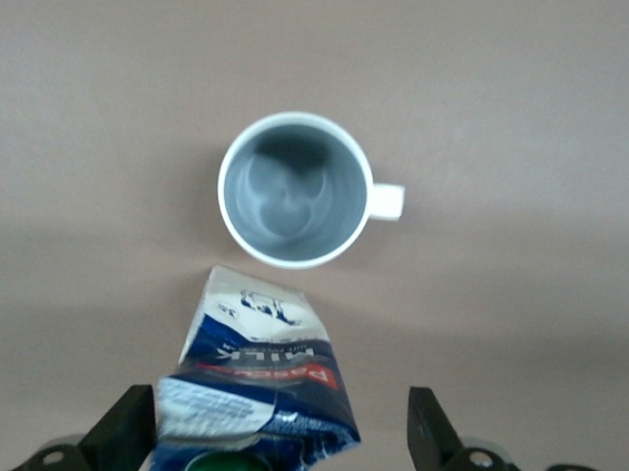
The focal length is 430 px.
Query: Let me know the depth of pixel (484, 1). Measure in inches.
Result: 12.7 in, roughly.
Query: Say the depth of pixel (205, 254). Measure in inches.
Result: 12.6 in from the camera.
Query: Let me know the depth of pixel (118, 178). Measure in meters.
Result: 0.306 m.
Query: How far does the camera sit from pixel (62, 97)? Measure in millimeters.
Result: Roughly 295 mm.
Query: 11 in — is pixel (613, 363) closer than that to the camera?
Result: No
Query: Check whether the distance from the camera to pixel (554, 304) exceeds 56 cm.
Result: No
